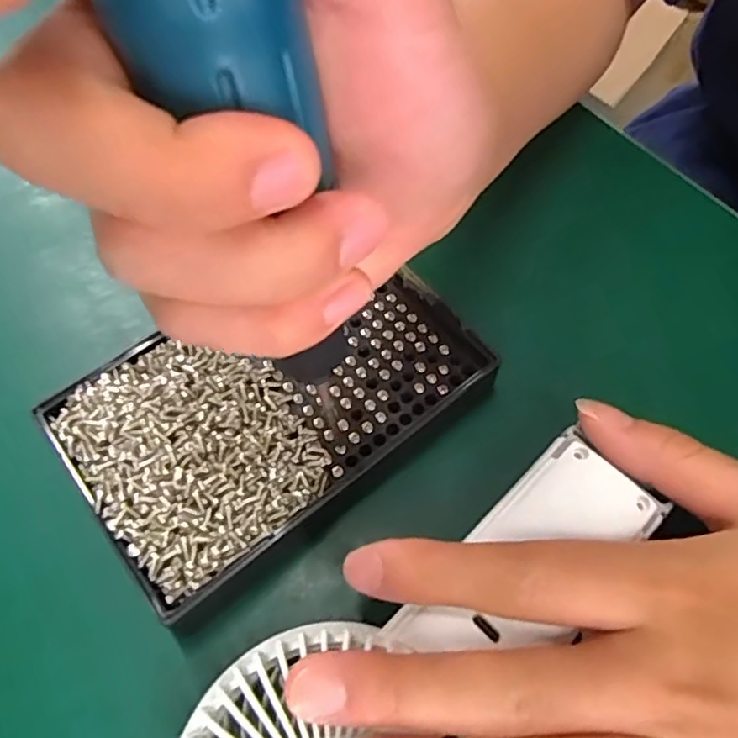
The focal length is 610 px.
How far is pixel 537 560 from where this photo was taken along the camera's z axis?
157 millimetres

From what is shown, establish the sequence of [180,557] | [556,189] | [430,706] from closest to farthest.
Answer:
1. [430,706]
2. [180,557]
3. [556,189]

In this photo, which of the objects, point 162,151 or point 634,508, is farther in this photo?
point 634,508

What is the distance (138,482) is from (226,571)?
4.0cm

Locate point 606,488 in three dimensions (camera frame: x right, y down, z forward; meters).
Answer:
(0.072, 0.036, 0.186)

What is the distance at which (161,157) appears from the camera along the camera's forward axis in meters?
0.092

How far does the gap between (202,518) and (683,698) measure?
137mm

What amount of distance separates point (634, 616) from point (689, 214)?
0.196m

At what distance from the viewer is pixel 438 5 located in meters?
0.109

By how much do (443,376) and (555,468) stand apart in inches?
2.06

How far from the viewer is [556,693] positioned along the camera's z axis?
0.466 feet

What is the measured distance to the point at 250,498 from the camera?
192 millimetres

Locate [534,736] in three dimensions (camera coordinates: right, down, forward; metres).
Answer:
(0.038, 0.084, 0.141)

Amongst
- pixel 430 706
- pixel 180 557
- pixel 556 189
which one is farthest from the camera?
pixel 556 189

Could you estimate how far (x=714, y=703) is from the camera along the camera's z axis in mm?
146

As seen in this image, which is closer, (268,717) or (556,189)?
(268,717)

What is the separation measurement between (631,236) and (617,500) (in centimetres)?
13.8

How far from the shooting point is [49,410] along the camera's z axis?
208 millimetres

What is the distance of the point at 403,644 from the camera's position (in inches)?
6.44

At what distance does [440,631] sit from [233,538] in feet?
0.218

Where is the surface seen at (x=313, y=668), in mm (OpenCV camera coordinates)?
(-13, 70, 143)

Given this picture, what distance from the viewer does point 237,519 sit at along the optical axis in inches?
7.41

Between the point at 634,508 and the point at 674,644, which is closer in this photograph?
the point at 674,644
